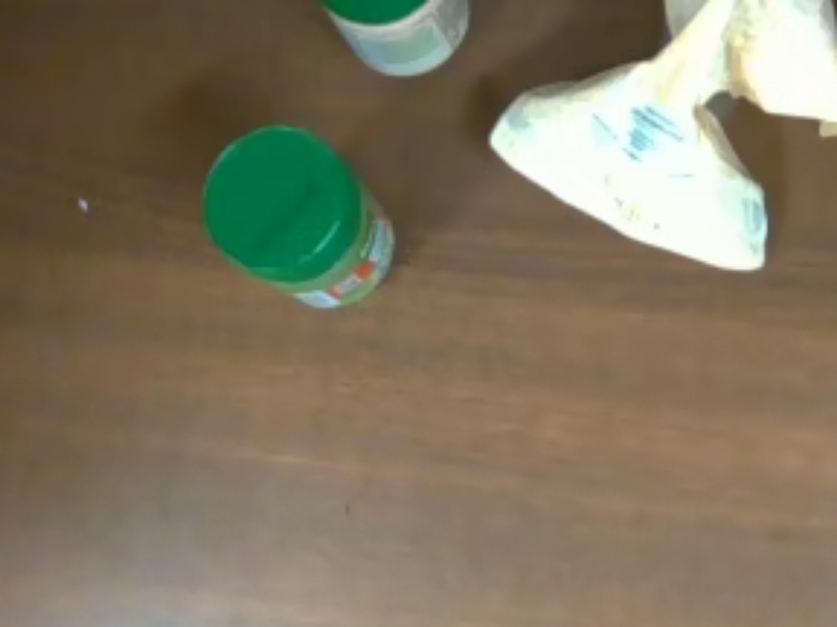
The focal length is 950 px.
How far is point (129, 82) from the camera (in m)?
0.52
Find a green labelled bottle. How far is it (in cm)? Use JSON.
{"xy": [297, 224], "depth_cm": 40.9}
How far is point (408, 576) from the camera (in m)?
0.47
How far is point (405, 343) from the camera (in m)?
0.48
